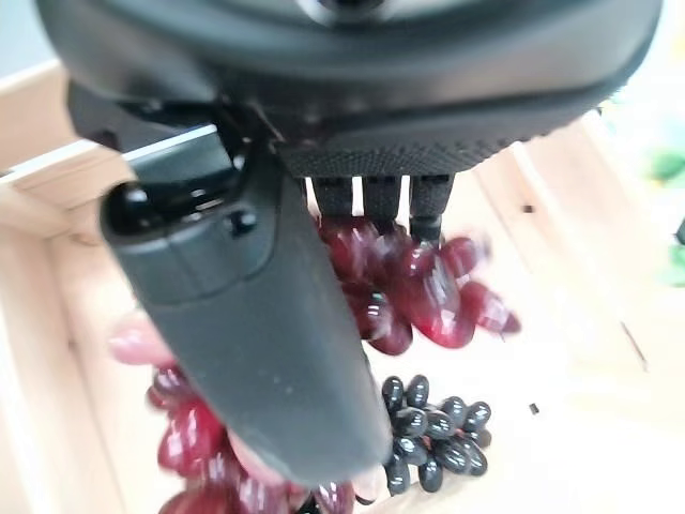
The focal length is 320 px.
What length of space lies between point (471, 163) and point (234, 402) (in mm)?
73

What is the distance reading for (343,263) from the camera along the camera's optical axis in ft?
0.361

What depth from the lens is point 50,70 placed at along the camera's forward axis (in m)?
0.170

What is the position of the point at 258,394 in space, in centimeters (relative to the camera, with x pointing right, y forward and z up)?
(-1.6, 6.2, -2.5)

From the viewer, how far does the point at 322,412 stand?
0.225 ft

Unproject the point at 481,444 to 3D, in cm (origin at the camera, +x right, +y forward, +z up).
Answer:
(9.4, 21.8, -12.1)

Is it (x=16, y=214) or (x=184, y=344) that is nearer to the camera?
(x=184, y=344)

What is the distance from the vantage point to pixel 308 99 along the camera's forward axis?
0.048 metres

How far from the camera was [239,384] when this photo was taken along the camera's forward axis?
0.060 m

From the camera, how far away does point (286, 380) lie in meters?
0.062

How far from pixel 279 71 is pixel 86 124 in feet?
0.106

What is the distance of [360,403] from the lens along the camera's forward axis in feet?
0.243

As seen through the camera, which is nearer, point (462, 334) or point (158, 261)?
point (158, 261)

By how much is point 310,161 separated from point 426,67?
0.037 metres

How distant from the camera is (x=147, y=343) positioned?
0.096 metres

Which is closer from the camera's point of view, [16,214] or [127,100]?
[127,100]
